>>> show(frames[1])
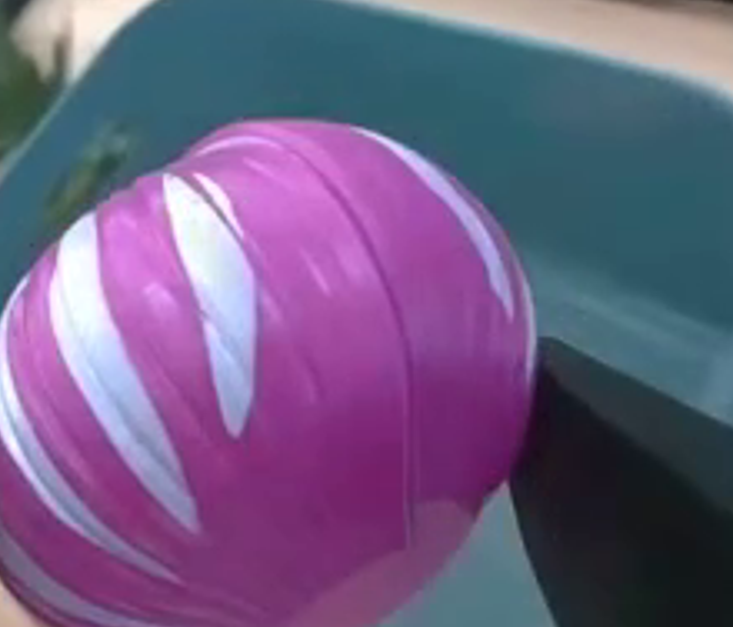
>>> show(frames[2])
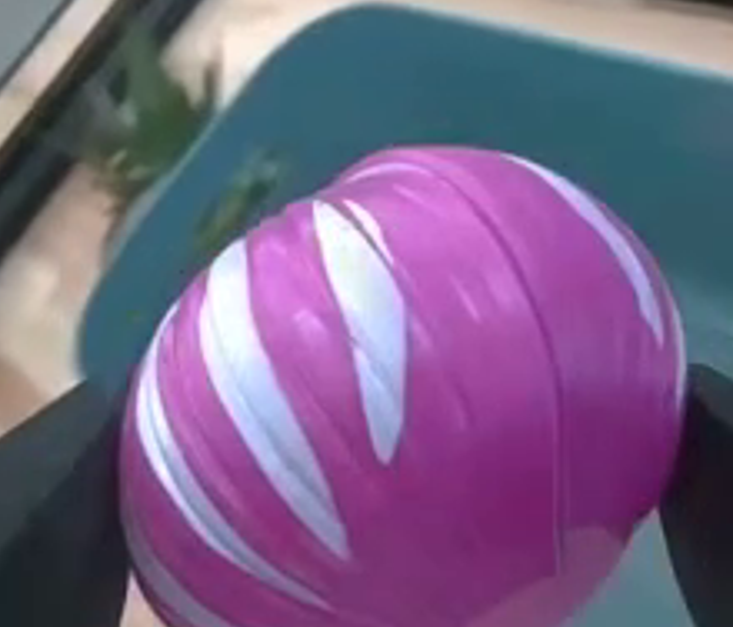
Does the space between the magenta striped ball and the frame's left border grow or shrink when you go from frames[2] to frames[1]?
Shrink.
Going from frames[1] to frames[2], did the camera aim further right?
No.
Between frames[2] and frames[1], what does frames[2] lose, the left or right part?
Right.
